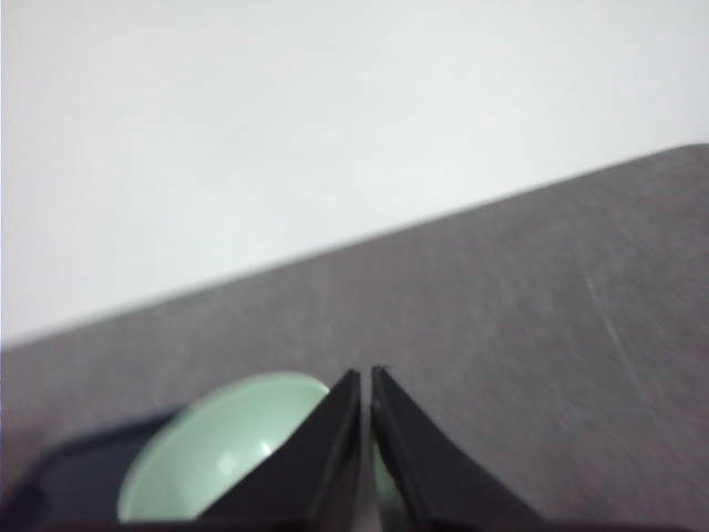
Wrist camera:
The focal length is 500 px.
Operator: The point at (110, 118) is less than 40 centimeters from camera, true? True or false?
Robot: False
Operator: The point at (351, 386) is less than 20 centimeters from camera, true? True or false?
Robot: True
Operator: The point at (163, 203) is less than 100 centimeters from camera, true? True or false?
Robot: True
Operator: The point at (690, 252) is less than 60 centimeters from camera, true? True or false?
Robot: True
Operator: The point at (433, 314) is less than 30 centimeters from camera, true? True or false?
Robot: False
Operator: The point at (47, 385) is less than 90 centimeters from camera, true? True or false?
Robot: True
